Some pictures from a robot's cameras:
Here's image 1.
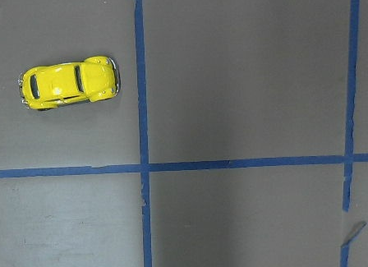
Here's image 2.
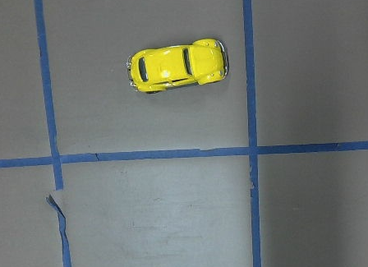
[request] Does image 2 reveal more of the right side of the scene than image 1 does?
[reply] No.
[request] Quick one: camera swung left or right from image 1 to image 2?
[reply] Left.
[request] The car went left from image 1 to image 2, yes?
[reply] No.
